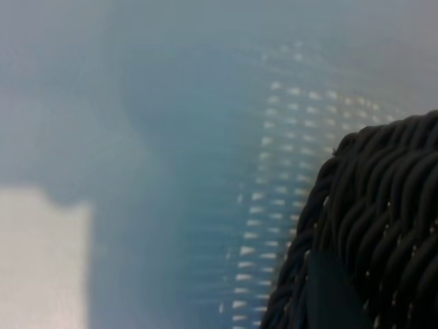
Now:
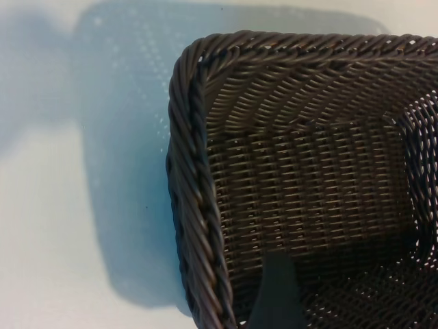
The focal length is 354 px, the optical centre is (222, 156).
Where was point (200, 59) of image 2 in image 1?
moved
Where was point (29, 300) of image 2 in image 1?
out of view
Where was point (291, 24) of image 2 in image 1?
out of view
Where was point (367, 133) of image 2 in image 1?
out of view
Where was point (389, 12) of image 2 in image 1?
out of view
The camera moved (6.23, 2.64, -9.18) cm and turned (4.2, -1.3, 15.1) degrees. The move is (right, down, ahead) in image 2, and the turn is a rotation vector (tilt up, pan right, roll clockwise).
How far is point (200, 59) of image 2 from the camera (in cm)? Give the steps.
Match in image 1: it moved, so can't triangulate
Depth ≈ 13.4 cm
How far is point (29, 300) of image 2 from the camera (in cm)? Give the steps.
Match in image 1: out of view, so can't triangulate
Depth ≈ 15.5 cm
